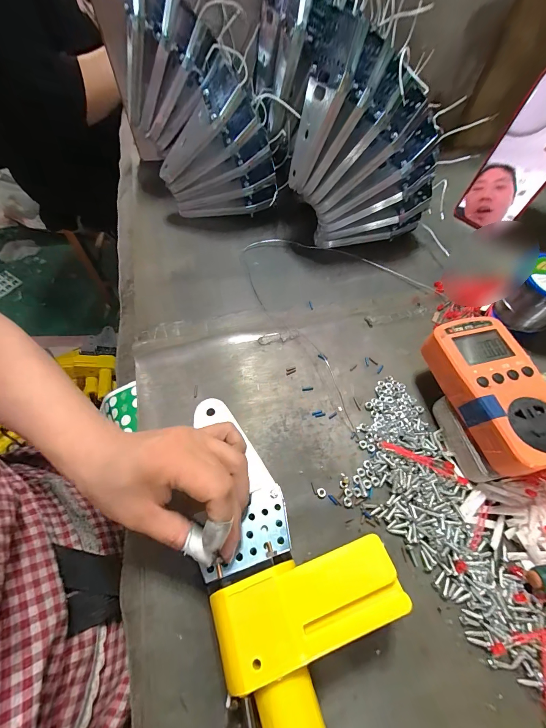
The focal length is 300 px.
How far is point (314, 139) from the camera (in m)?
0.305
